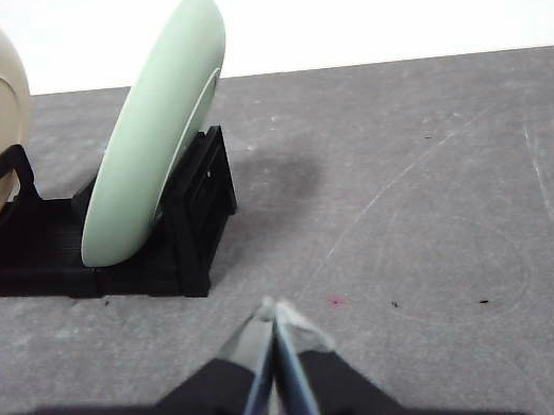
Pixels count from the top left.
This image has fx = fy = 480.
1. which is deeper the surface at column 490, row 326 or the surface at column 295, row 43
The surface at column 295, row 43.
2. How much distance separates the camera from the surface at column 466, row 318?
Approx. 284 mm.
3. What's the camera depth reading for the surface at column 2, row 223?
Approx. 398 mm.
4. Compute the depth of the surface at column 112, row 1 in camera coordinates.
Approx. 737 mm.
